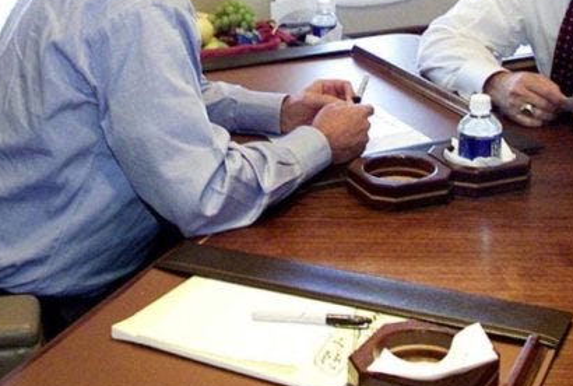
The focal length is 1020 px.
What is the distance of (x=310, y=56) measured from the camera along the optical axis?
244 centimetres

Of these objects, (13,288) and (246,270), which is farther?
(13,288)

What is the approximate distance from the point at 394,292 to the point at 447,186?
0.37 m

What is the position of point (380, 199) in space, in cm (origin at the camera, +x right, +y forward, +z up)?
(15, 166, -1)

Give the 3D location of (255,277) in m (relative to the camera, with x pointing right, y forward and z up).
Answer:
(-0.04, 1.42, -0.11)

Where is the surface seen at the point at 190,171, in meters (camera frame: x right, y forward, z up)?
(-0.14, 1.52, 0.03)

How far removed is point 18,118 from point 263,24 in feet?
5.82

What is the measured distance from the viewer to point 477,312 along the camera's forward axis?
53.1 inches

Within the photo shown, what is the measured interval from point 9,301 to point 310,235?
18.3 inches

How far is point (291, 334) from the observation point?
129cm

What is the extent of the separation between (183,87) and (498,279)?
20.7 inches

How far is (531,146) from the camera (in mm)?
1929

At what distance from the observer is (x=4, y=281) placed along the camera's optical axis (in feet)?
5.66

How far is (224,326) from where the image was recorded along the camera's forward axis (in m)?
1.31

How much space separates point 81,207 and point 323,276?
47 cm

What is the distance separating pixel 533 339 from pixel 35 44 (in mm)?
860

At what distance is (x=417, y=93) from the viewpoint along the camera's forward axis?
86.4 inches

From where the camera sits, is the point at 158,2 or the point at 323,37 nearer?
the point at 158,2

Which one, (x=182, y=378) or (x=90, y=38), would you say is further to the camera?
(x=90, y=38)

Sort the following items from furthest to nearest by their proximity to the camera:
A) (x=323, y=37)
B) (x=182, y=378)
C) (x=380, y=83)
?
1. (x=323, y=37)
2. (x=380, y=83)
3. (x=182, y=378)

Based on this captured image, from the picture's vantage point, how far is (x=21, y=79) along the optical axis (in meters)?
1.62

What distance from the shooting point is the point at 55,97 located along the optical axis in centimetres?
159

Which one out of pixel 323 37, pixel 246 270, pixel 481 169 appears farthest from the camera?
pixel 323 37
